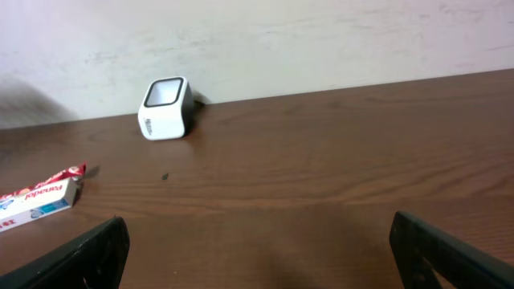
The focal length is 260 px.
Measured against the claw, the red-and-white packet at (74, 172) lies left.
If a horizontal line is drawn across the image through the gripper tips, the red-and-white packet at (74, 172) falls above it.
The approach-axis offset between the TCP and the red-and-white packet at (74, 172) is 29.0 cm.
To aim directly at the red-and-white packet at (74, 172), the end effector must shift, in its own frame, down.
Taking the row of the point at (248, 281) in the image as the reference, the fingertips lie above it.
